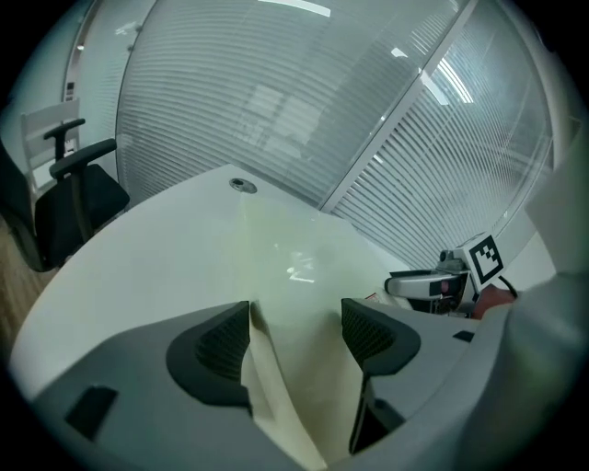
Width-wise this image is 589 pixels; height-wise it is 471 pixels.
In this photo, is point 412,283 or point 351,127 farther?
point 351,127

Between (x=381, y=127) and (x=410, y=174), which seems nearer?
(x=381, y=127)

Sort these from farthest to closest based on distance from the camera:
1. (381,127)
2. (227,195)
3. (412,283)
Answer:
(381,127) → (227,195) → (412,283)

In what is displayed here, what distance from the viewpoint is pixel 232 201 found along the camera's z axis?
245 millimetres

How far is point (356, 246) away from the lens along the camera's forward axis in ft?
0.549

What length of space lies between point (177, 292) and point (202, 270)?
0.035 meters

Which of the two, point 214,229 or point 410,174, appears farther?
point 410,174

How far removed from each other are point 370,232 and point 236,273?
0.500 m

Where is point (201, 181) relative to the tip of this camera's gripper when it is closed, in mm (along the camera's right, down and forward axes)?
(-197, -159, 127)

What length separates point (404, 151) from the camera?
12.45 inches

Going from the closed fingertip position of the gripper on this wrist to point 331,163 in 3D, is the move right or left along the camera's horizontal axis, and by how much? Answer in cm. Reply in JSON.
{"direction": "right", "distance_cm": 9.8}

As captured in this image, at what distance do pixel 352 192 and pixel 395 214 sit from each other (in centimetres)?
19.0

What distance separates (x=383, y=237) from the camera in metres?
0.504

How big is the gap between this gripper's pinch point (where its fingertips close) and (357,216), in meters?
0.431

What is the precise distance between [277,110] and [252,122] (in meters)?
0.077

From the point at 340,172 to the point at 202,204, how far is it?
365 millimetres

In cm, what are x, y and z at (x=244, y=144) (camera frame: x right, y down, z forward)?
(-15.1, -26.6, 35.7)

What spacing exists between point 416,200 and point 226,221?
58.1 centimetres

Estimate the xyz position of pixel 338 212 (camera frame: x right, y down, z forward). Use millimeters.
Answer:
(149, -75, 469)

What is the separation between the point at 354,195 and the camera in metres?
0.424

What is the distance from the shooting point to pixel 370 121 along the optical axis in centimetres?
28.7

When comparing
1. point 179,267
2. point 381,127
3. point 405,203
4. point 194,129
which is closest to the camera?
point 179,267

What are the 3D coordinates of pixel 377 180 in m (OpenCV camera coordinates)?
(0.259, -0.169, 0.384)

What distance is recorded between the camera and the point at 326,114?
0.963 ft

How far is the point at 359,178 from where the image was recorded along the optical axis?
1.280ft

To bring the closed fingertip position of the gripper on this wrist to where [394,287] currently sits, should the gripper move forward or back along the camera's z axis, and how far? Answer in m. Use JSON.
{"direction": "forward", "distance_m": 0.047}

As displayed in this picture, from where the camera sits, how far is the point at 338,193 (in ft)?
1.341
